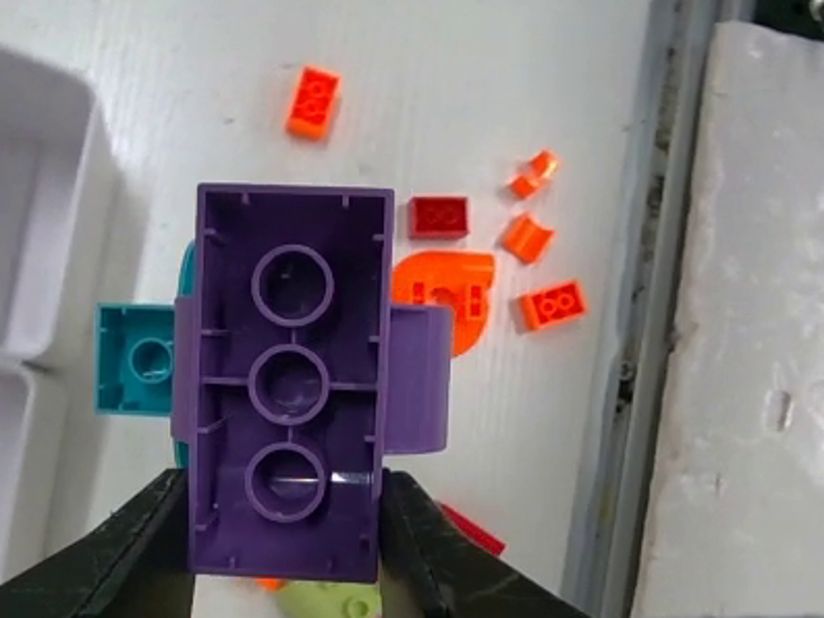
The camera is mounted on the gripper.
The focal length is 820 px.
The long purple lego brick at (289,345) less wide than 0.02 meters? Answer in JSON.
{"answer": false}
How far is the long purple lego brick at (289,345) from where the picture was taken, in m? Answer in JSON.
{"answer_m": 0.128}
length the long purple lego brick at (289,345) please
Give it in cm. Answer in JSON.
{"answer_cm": 6.3}
